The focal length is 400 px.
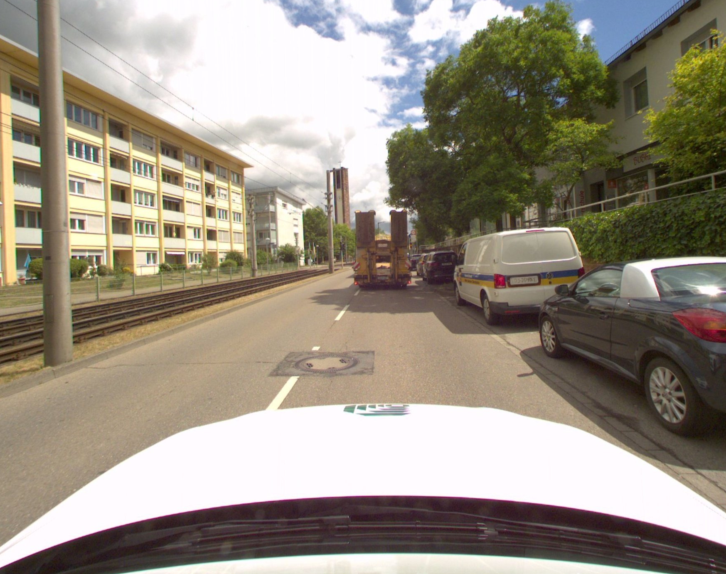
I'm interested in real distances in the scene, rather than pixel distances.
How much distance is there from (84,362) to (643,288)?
7.14 meters

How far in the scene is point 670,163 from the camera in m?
6.50

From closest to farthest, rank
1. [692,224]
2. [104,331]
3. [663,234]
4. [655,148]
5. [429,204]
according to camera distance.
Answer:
[692,224], [663,234], [655,148], [104,331], [429,204]

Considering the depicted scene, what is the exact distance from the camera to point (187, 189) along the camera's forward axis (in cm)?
4468

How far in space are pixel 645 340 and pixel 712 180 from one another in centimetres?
405

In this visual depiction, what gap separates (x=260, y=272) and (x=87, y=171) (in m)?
16.3

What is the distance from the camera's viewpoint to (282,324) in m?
9.42

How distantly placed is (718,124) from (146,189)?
3957 centimetres

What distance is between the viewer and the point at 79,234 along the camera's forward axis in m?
29.3

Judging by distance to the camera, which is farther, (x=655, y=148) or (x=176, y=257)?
(x=176, y=257)

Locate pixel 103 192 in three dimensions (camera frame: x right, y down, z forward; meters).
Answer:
(-20.32, -7.31, 31.36)

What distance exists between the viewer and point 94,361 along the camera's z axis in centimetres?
621

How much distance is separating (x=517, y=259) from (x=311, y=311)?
6069 millimetres

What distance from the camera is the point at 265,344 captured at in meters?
7.16

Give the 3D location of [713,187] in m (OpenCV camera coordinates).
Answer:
(5.21, -1.46, 5.79)

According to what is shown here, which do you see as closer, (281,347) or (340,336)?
(281,347)

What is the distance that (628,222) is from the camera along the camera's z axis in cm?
740

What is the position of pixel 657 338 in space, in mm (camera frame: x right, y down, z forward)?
(2495, 429, 3419)

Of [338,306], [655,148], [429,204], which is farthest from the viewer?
[429,204]

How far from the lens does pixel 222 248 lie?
49217 mm

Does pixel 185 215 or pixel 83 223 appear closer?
pixel 83 223

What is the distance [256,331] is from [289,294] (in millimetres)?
8353

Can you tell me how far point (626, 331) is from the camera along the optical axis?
150 inches
